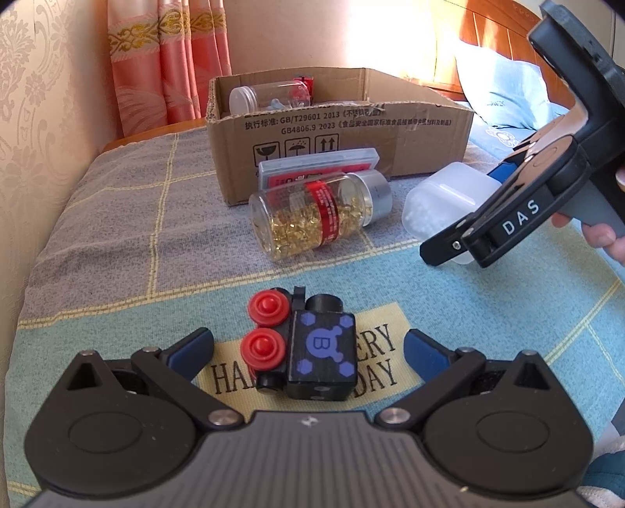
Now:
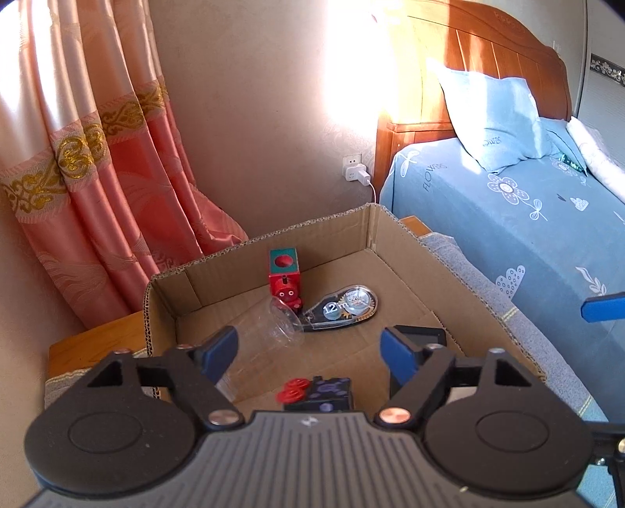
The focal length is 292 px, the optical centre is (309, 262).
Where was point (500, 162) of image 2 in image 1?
[501, 120]
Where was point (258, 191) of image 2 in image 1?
hidden
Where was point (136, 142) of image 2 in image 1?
[204, 41]
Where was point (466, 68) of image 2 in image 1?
[479, 44]
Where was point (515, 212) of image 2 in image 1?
[507, 149]
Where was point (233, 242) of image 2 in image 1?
hidden
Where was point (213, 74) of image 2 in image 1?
[262, 20]
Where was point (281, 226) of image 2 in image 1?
hidden
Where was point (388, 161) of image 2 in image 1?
hidden
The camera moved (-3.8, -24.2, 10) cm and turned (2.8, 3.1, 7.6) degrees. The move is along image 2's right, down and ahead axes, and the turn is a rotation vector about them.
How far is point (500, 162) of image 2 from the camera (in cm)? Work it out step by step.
Same point in image 1: (501, 120)
Lens distortion: too large to triangulate
Estimated depth ≈ 77.9 cm
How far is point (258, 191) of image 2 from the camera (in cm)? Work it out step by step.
Same point in image 1: hidden, so can't triangulate
Estimated depth ≈ 99.7 cm
